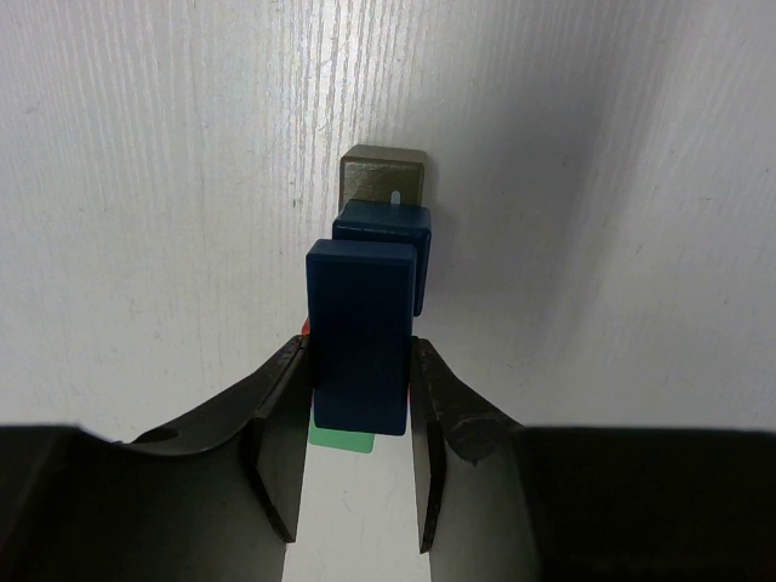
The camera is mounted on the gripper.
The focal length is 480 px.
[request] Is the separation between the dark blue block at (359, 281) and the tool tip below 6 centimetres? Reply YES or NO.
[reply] YES.
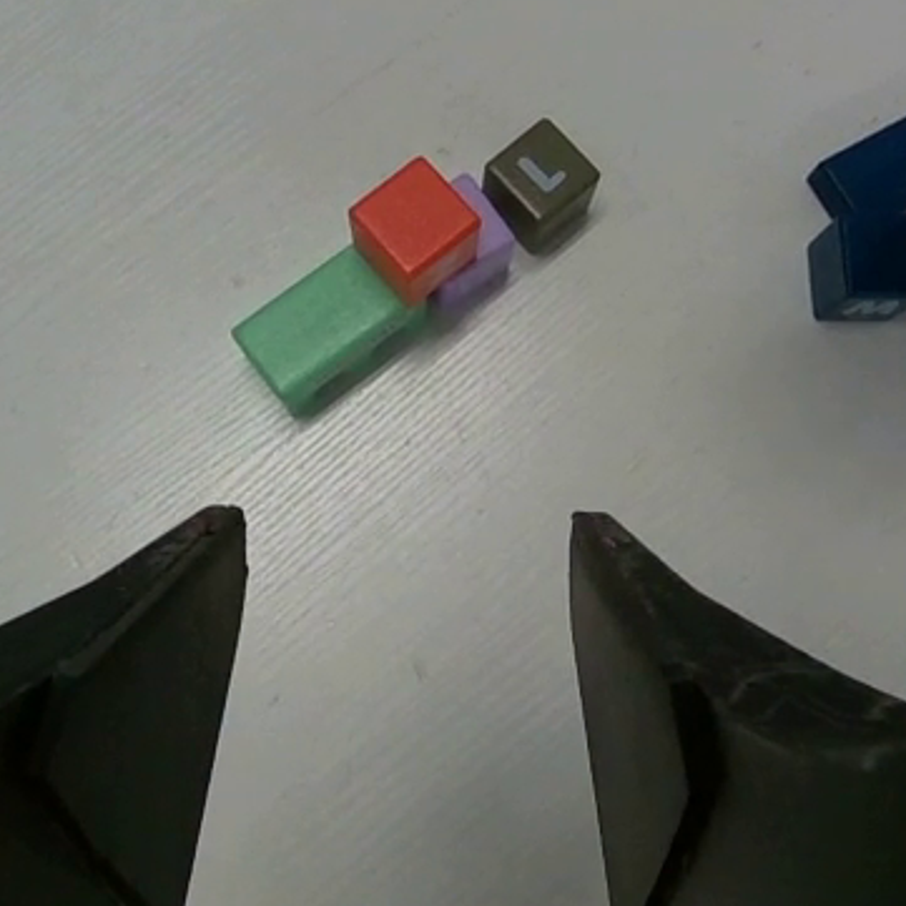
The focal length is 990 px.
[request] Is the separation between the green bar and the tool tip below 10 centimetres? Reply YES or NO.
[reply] NO.
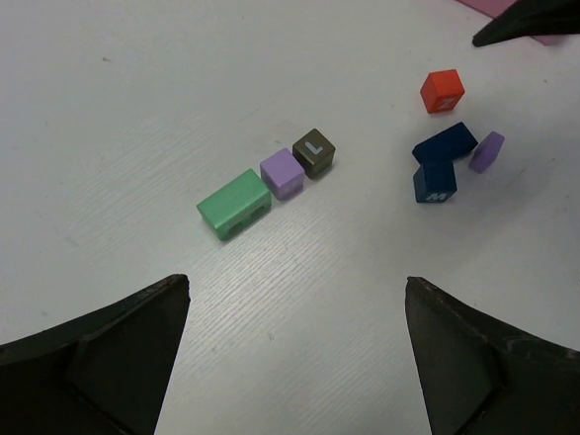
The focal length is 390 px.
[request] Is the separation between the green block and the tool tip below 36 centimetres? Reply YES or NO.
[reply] YES.
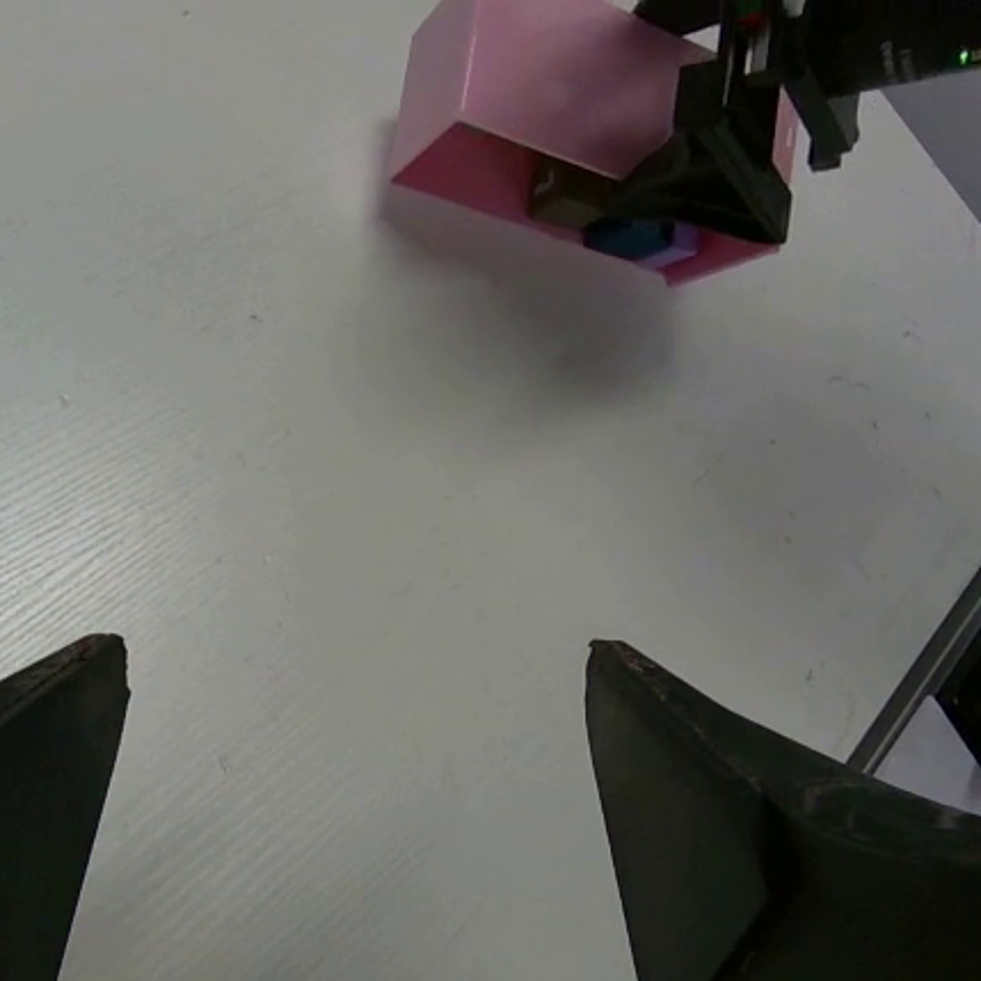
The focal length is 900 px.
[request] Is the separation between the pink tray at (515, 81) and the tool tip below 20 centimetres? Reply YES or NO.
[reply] NO.
